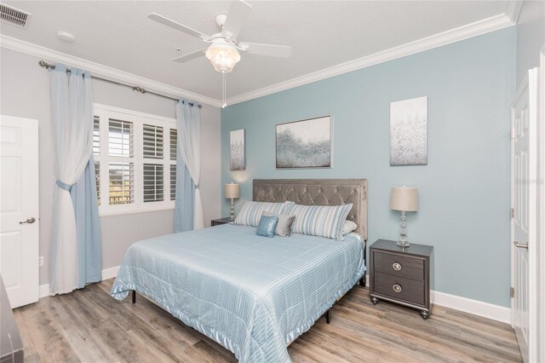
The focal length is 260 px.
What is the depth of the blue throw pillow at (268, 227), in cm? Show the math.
Endpoints: (270, 215), (264, 236)
True size ~ 26.7 cm
Size in the image = sqrt((270 - 264)**2 + (236 - 215)**2) = 22 px
Depth = focal length * true size / size in the image = 260 * 26.7 / 22 = 315.5 cm
